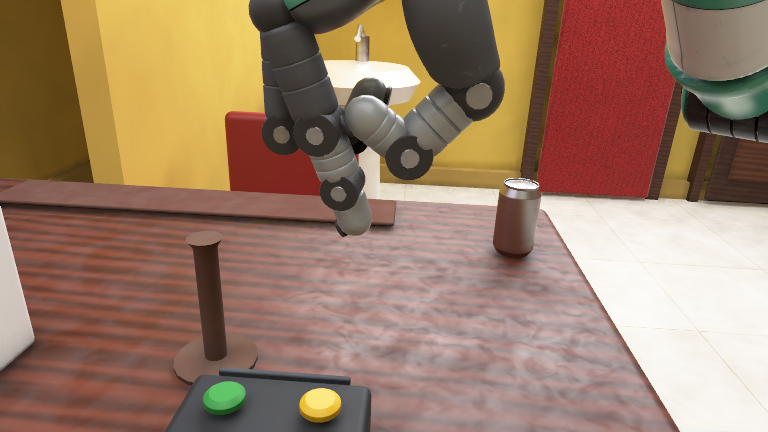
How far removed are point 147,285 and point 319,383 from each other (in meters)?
0.379

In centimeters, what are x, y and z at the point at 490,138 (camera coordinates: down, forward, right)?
(-53.0, 355.8, 72.8)

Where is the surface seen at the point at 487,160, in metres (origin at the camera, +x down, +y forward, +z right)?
(-0.386, 3.617, 0.719)

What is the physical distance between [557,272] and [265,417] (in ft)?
1.751

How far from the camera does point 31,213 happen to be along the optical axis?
0.941 meters

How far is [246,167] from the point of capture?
5.408 feet

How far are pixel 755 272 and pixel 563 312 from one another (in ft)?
8.027

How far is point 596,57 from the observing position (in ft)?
10.317

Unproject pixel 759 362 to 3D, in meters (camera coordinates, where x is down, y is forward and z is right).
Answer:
(0.532, 1.890, 1.363)

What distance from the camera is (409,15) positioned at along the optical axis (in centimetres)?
21.9

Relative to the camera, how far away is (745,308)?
2238mm

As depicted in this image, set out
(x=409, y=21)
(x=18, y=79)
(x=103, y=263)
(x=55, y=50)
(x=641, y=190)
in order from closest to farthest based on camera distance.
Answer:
(x=409, y=21) → (x=103, y=263) → (x=18, y=79) → (x=55, y=50) → (x=641, y=190)

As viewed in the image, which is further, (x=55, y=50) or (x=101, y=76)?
(x=55, y=50)

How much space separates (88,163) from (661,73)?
364.7 centimetres

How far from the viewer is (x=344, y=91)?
2203 millimetres

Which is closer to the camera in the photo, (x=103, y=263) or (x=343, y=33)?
(x=103, y=263)

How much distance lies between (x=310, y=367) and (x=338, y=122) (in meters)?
0.397

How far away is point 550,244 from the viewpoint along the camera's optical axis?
0.901 metres

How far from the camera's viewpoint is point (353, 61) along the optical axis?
2.606 m

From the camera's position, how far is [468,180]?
3576 millimetres

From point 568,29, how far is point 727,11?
121.11 inches

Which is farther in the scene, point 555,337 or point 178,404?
point 555,337

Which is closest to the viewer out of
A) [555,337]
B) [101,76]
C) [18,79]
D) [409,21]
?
[409,21]
